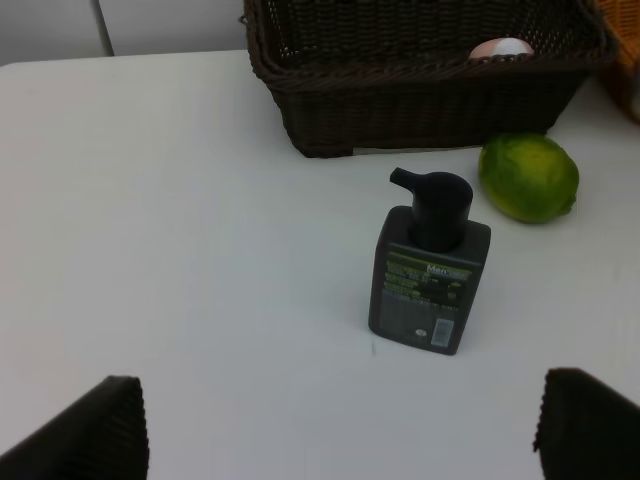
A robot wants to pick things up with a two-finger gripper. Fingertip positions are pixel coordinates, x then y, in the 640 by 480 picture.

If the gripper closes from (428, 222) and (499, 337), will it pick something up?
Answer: No

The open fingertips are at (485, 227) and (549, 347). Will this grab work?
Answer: No

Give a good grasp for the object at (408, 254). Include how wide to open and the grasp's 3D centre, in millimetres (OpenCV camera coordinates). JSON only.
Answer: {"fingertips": [[356, 221], [495, 227]], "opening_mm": 80, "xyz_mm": [58, -11, 354]}

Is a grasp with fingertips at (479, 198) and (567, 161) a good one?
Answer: Yes

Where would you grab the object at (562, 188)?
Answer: [[472, 171], [584, 188]]

